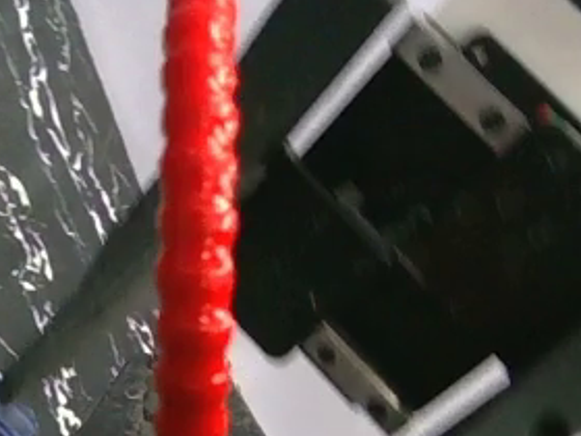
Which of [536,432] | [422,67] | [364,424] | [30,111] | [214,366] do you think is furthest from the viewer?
[364,424]

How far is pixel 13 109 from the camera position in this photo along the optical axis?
0.636 m

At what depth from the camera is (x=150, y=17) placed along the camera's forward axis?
82.4 centimetres

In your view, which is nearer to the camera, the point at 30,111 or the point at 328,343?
the point at 328,343

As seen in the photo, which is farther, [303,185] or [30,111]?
[30,111]

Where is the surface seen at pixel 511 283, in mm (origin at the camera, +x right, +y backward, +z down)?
(51, -215, 16)

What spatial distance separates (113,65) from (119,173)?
110mm

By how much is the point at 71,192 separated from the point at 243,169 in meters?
0.514

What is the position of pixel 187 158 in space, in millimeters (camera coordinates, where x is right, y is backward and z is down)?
(-9, -77, -5)

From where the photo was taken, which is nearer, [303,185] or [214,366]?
[214,366]

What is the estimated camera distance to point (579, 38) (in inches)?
8.21

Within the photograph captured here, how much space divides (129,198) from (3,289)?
0.831 ft

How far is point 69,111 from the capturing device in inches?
28.60

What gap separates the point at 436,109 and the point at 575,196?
37 mm

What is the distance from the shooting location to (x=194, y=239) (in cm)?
7.6

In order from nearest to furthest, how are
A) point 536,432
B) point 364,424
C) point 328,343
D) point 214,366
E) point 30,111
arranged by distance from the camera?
point 214,366, point 536,432, point 328,343, point 30,111, point 364,424

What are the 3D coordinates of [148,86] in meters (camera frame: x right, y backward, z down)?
(-0.134, -0.836, -0.122)

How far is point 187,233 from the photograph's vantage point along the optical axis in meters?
0.076

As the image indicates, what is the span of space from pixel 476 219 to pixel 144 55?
2.165 ft

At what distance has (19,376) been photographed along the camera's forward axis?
18.7 centimetres

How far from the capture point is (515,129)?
0.694 feet

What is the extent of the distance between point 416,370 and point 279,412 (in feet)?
2.335

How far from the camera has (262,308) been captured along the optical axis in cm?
24.4
